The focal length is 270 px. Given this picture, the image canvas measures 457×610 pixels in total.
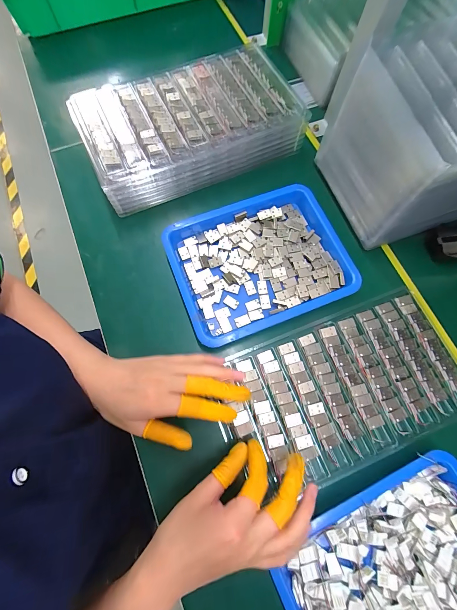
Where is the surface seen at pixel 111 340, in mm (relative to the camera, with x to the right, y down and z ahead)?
(-146, 44, 339)

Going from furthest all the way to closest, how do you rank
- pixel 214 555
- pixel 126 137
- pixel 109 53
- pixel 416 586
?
1. pixel 109 53
2. pixel 126 137
3. pixel 416 586
4. pixel 214 555

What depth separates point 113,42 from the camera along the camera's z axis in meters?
0.537

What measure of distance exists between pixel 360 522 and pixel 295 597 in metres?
0.090

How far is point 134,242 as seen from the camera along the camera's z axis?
38.5cm

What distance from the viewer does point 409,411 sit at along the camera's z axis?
31.3 cm

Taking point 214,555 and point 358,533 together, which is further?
point 358,533

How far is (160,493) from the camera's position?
0.929 ft

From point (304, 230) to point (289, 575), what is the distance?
38.3 cm

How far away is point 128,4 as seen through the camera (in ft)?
1.707

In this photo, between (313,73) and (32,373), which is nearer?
(32,373)

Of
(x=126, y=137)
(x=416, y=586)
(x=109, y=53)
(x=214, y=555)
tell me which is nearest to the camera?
(x=214, y=555)

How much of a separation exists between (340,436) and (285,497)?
0.332 ft

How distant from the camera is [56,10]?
1.650 feet

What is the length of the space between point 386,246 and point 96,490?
43.4cm

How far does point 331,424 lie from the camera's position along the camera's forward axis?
30.8 cm

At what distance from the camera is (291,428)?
0.305m

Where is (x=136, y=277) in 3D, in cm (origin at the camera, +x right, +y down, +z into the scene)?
(-12.3, -3.7, 36.4)

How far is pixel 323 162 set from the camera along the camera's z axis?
406mm

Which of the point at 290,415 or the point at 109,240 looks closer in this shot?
the point at 290,415

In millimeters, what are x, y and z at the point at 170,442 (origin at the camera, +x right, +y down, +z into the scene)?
(-57, 135, 268)

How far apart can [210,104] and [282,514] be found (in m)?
0.489

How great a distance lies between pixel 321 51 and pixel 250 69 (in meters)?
0.129
